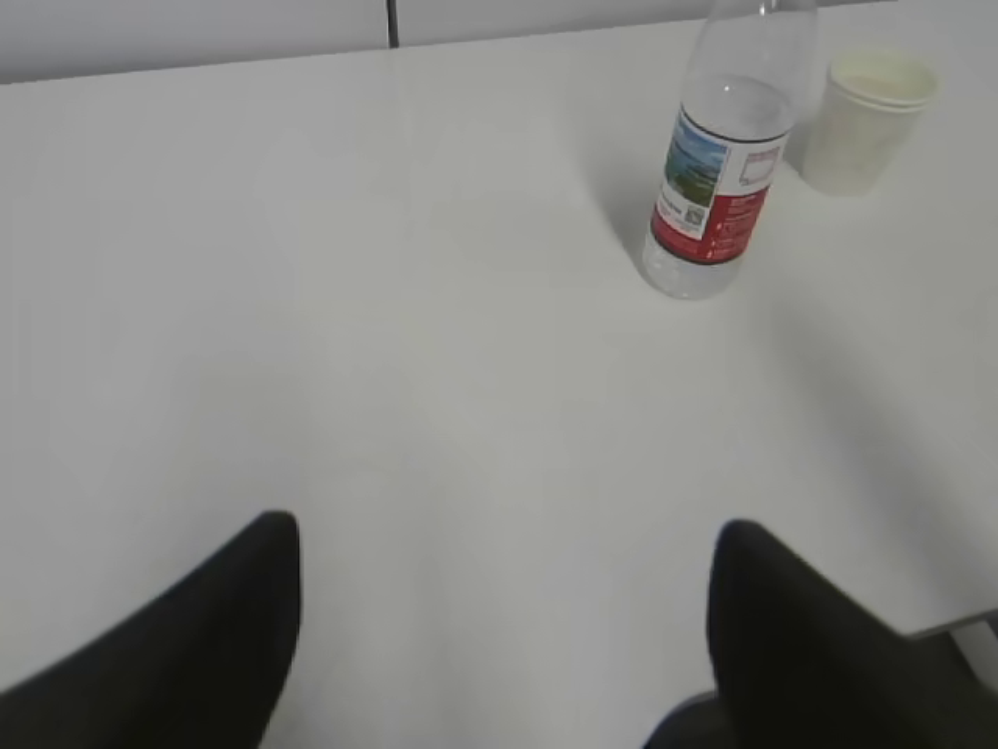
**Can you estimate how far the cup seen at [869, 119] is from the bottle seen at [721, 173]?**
16.9 centimeters

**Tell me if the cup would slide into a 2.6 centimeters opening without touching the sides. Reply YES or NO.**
NO

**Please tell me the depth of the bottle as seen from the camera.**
40.7 centimeters

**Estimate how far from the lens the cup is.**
50.6 centimeters

